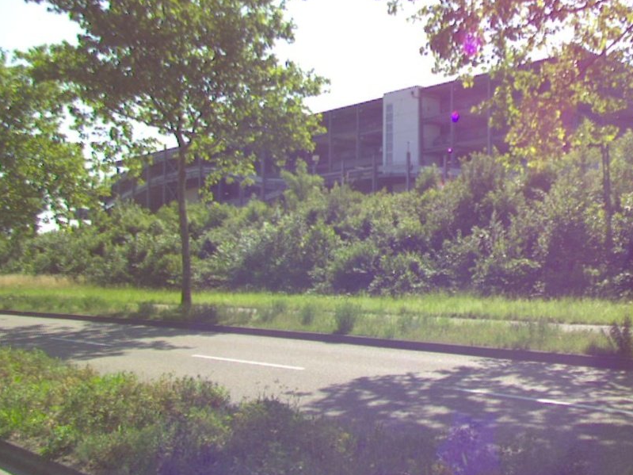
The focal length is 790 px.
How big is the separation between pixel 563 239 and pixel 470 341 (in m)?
16.0

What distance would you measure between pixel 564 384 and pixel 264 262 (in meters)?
32.8

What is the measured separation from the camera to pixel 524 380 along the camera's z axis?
9.95 meters

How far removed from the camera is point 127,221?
67378mm

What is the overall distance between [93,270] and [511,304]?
44.8 metres

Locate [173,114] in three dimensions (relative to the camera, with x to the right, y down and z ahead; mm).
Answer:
(-3870, -3307, 22752)

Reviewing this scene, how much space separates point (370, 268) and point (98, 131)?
42.9 feet

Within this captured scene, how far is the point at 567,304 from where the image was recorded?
78.5 feet

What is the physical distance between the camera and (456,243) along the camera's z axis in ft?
103

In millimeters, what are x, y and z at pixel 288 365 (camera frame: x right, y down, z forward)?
(-391, 1910, 12188)

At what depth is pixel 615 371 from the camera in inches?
417

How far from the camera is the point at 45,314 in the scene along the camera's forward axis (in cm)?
2676

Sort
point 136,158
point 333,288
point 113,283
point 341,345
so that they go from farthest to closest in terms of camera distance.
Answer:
point 113,283
point 333,288
point 136,158
point 341,345

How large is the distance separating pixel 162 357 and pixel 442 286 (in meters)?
18.7

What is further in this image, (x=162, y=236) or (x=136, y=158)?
(x=162, y=236)

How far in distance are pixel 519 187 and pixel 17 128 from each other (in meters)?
21.8

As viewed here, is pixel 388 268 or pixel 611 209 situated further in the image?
pixel 388 268

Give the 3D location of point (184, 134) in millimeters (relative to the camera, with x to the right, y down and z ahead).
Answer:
(-3606, -2785, 22806)

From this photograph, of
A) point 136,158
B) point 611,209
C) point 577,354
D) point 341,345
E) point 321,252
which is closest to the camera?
point 577,354

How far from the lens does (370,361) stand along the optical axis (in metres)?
12.6

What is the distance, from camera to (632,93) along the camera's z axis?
1456 cm

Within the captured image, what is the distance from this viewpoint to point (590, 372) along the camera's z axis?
10791 millimetres

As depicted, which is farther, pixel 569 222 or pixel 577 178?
pixel 577 178
